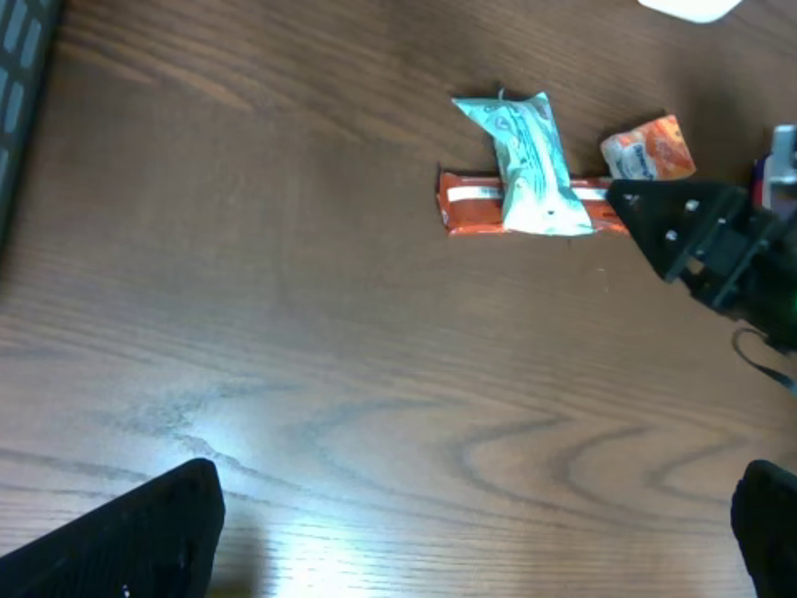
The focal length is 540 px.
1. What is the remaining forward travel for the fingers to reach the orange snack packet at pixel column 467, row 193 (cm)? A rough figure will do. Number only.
32
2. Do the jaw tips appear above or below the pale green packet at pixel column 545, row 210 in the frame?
below
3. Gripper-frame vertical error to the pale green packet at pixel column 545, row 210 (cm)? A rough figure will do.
down by 4
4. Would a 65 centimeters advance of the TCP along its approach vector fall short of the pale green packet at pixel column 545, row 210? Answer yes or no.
no
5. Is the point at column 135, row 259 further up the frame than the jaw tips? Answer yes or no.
yes
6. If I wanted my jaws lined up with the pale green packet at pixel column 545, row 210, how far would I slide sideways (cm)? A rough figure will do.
right by 5
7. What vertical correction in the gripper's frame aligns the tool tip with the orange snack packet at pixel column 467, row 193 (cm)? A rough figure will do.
down by 3
